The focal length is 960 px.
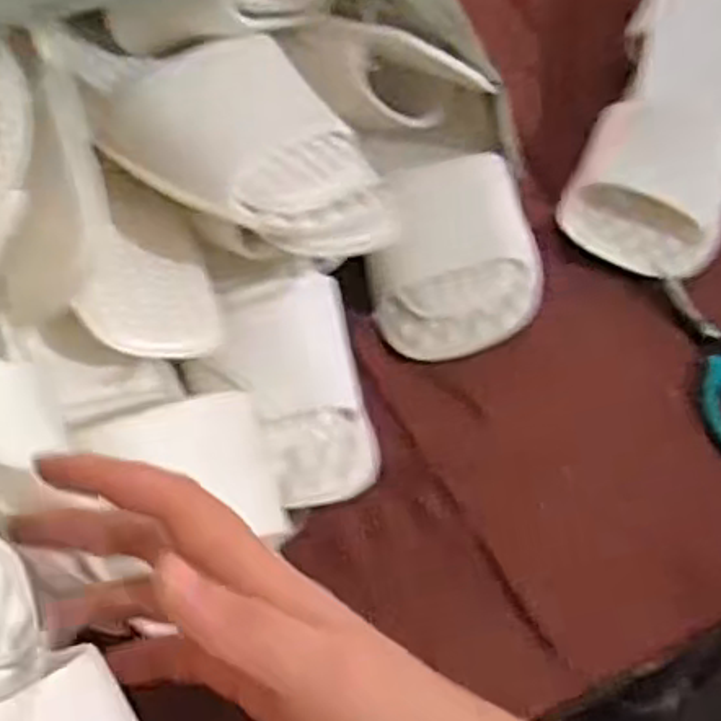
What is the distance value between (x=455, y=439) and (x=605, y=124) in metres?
0.256

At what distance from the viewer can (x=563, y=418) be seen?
1.813ft

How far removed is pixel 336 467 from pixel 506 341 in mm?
129

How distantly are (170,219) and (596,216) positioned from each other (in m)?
0.289

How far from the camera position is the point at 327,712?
269 mm

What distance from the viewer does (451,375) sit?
0.573m

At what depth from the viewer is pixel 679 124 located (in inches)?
26.25

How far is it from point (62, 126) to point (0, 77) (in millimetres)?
41

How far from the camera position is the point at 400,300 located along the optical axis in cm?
57.9

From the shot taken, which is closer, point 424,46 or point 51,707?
point 51,707

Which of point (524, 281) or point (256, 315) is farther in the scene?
point (524, 281)

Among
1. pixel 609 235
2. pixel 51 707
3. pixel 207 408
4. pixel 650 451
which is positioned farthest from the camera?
pixel 609 235

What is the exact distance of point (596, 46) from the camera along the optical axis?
0.733m

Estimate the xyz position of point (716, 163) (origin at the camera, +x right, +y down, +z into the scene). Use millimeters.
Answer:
(234, -127, 651)

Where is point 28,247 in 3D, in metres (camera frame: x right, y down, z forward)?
(-0.155, -0.052, 0.448)

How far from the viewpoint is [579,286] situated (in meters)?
0.600

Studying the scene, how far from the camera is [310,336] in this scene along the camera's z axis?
521 millimetres

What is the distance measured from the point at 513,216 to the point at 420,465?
0.174 m

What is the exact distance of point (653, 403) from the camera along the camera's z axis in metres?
0.559

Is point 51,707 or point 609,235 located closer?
point 51,707

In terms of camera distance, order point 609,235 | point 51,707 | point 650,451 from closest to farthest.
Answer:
point 51,707 → point 650,451 → point 609,235

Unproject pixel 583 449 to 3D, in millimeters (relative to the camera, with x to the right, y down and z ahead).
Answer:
(126, 51, 541)

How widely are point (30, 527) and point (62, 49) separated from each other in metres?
0.248
